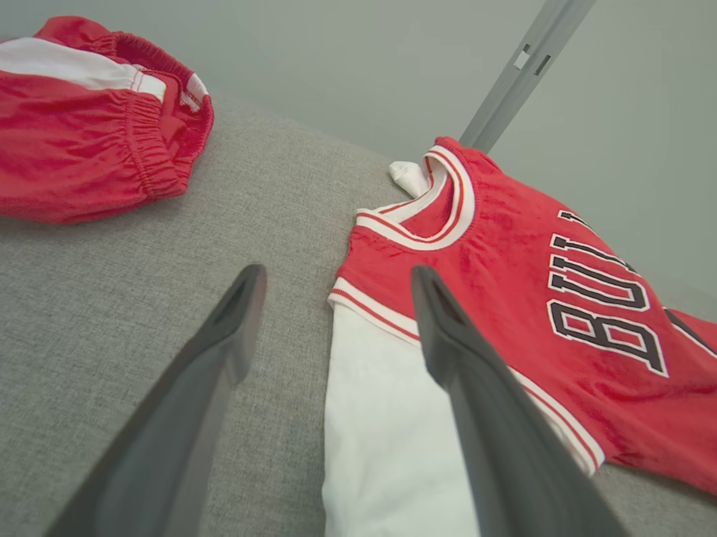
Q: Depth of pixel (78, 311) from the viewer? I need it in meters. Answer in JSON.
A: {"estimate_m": 0.138}
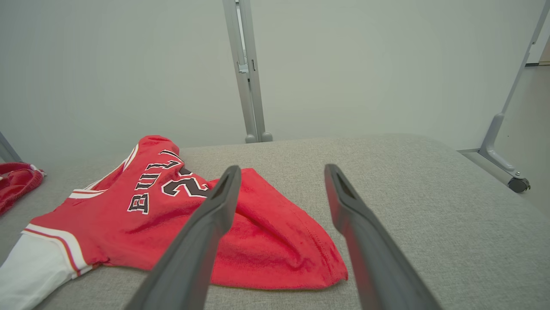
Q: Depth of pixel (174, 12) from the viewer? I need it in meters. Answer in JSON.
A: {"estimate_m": 0.545}
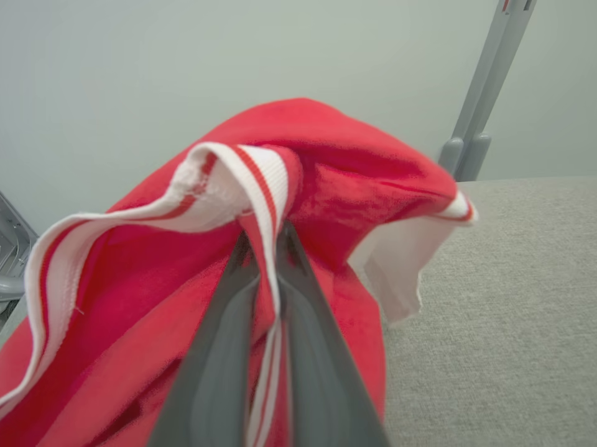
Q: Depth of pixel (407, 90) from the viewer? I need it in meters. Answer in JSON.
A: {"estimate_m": 0.532}
